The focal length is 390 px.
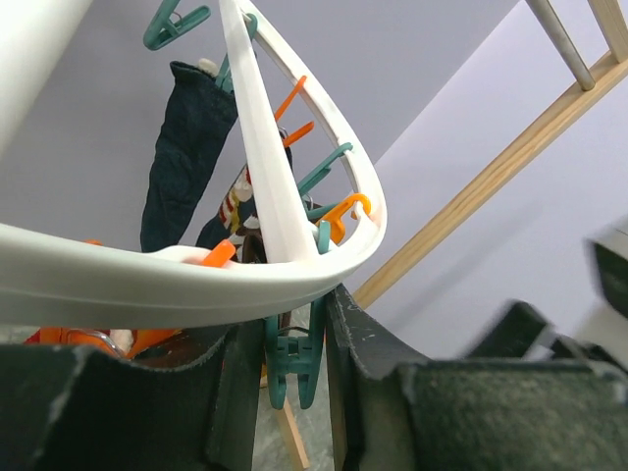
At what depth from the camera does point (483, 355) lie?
19.5 cm

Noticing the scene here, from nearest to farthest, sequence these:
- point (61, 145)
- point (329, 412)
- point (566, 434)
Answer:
1. point (566, 434)
2. point (61, 145)
3. point (329, 412)

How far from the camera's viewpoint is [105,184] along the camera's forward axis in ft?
1.689

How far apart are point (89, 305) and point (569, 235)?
0.740m

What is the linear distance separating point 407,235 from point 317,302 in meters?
0.727

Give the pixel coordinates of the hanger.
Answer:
[147,285]

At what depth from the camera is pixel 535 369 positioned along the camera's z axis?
33 millimetres

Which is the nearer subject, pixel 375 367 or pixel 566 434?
pixel 566 434

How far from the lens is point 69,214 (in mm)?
516

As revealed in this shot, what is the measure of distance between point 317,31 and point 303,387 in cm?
50.8

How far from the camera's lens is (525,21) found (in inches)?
26.19

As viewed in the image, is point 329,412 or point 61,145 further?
point 329,412

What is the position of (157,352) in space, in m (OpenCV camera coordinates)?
(-0.030, 0.023, 0.075)

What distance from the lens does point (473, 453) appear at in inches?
1.15

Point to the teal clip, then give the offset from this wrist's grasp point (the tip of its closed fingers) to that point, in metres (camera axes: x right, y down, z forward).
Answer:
(292, 365), offset (-0.001, 0.027, -0.016)

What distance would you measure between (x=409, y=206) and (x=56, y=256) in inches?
31.39

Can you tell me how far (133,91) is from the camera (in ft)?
1.451

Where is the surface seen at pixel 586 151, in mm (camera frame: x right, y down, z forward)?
(447, -141, 621)

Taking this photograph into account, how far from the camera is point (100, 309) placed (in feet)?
0.234
